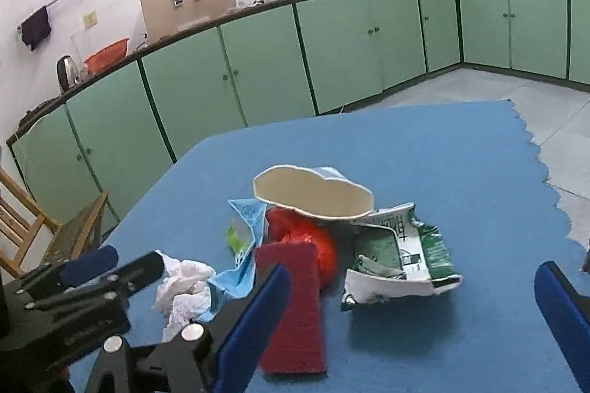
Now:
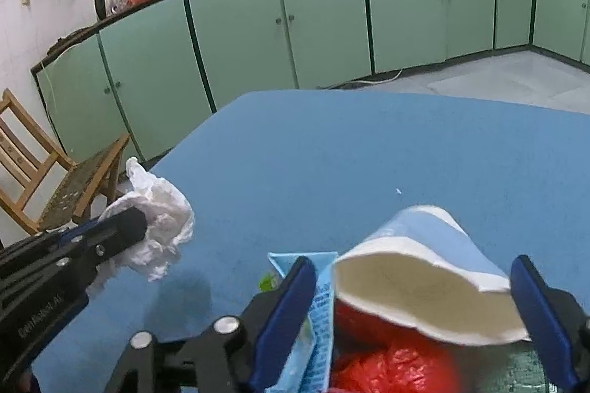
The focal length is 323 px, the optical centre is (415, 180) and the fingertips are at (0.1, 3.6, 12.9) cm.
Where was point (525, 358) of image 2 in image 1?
[384, 242]
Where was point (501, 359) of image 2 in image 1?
[368, 242]
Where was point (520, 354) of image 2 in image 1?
[380, 241]
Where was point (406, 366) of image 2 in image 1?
[299, 235]
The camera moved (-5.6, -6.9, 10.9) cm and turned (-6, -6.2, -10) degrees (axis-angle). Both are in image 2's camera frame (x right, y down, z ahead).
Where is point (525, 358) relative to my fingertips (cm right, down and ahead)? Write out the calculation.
In image 1: (384, 242)
Lens distortion: too large to triangulate
Depth by eye ≈ 13.3 cm
Right of the camera ≈ 5.4 cm
Down from the camera ≈ 8.6 cm
Offset = (right, down, depth) - fingertips = (5.4, 8.6, 13.3) - (0.1, 3.6, 12.9) = (5.3, 5.0, 0.4) cm
Would closing now pinch that exact spot? no
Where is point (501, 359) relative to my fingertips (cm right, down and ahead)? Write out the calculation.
In image 1: (368, 242)
Lens distortion: too large to triangulate
Depth by eye ≈ 13.5 cm
Right of the camera ≈ 4.2 cm
Down from the camera ≈ 8.6 cm
Offset = (right, down, depth) - fingertips = (4.2, 8.6, 13.5) - (0.1, 3.6, 12.9) = (4.1, 5.0, 0.6) cm
Would closing now pinch that exact spot? no
